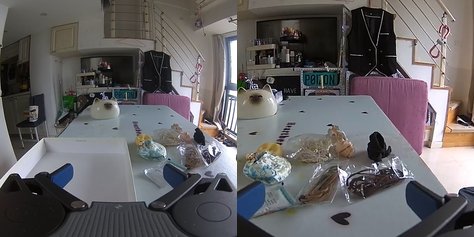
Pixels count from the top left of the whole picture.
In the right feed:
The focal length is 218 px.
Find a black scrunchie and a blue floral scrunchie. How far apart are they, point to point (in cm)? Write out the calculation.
Black scrunchie: at (378, 146), depth ≈ 47.9 cm
Blue floral scrunchie: at (267, 168), depth ≈ 38.0 cm
Difference across the image ≈ 22.1 cm
Depth difference = 47.9 − 38.0 = 9.9 cm
Straight-line distance = √(difference across the image² + depth difference²) = √(22.1² + 9.9²) = 24.2 cm
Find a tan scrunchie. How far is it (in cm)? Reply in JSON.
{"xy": [343, 144], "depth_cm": 47.8}
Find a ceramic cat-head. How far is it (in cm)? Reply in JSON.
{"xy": [256, 103], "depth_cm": 77.1}
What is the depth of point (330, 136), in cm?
51.9
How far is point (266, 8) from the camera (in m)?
1.83
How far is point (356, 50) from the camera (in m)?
1.93
